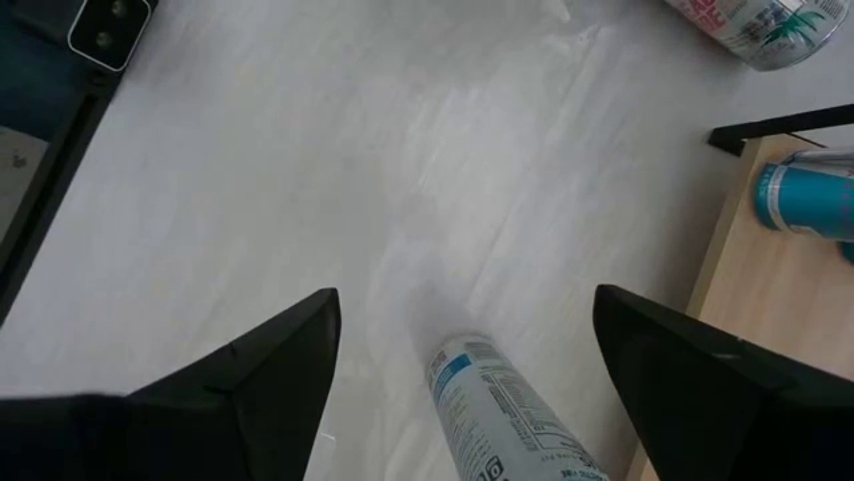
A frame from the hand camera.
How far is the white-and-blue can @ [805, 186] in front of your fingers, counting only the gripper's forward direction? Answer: 14.3 centimeters
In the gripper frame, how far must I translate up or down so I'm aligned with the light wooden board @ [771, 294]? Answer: 7.9 centimeters down
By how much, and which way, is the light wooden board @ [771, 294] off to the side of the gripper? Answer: 22.1 centimeters to the right
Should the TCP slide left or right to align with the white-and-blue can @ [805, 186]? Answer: Right
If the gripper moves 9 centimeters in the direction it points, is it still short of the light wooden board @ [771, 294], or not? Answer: Yep
